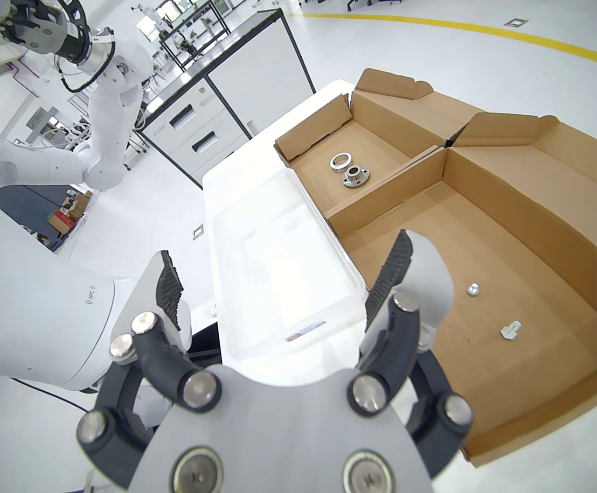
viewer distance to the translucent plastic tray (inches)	16.3
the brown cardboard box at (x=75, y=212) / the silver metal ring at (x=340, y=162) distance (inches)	194.1
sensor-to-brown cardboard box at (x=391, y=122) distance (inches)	17.4
